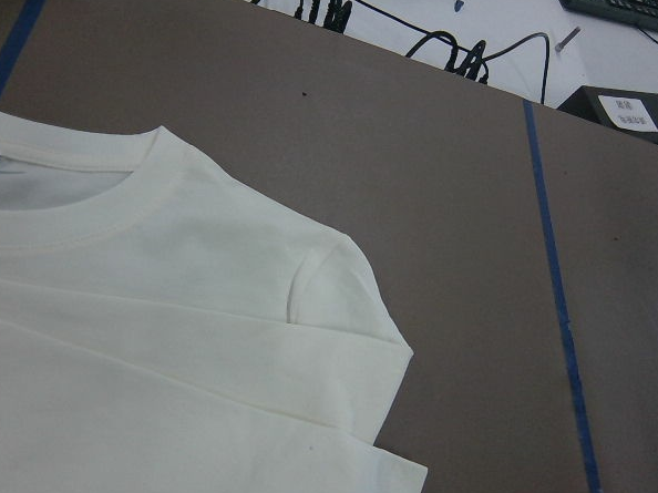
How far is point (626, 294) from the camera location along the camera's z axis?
0.419 meters

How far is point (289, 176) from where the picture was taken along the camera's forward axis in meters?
0.352

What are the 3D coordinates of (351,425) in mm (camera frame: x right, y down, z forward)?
(13, 101, 288)

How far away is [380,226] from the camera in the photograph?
0.361 m

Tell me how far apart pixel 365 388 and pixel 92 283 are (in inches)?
6.36

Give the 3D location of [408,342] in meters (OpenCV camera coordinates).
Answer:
(0.050, 0.061, 0.327)

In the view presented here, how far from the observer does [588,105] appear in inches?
23.43

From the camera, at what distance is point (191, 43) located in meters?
0.374

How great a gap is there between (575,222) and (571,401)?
160 millimetres

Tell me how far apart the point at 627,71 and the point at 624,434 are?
645mm

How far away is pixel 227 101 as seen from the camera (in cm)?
36.2

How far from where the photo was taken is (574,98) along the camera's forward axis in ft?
2.014

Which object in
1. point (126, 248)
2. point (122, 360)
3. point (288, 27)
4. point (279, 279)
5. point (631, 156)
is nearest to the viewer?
point (122, 360)

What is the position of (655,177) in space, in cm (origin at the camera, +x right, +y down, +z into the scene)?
(32.8, -6.9, 51.1)

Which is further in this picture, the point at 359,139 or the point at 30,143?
the point at 359,139

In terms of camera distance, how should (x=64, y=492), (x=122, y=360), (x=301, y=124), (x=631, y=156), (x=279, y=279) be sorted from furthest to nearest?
(x=631, y=156)
(x=301, y=124)
(x=279, y=279)
(x=122, y=360)
(x=64, y=492)

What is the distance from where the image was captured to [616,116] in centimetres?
59.6

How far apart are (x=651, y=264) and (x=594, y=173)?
96mm

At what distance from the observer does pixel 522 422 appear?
0.330 m

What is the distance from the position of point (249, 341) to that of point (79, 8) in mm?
256

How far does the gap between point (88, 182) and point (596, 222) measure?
402 millimetres

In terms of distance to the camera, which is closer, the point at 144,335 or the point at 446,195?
the point at 144,335

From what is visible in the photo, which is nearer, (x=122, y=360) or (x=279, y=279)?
(x=122, y=360)
